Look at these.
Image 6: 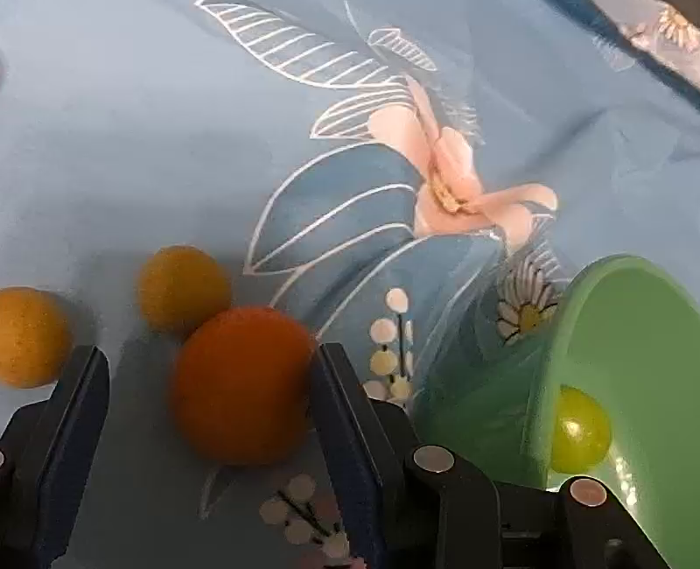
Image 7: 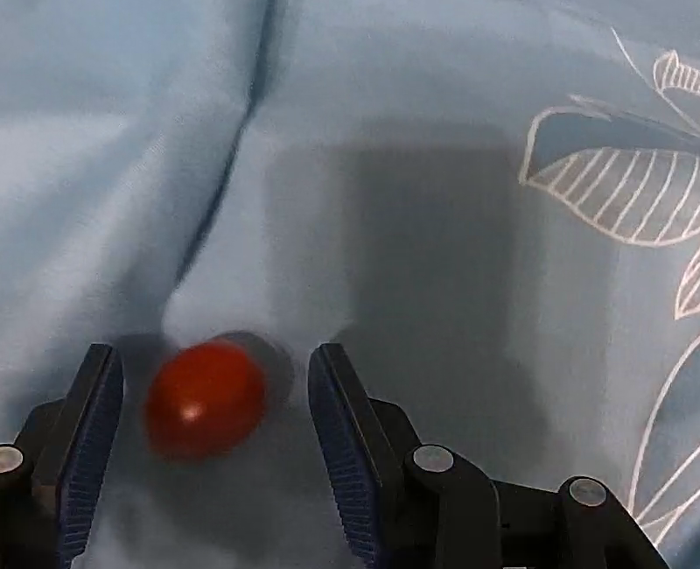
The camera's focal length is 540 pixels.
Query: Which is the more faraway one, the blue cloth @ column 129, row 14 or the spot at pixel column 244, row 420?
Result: The blue cloth @ column 129, row 14.
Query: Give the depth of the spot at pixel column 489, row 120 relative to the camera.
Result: 14.5cm.
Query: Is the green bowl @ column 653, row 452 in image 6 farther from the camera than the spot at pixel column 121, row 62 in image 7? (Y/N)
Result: Y.
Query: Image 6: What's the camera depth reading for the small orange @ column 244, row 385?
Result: 11.8cm.
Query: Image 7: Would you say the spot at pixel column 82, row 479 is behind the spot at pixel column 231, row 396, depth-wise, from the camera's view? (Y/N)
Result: N.
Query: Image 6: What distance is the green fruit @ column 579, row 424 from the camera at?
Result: 20.3cm.
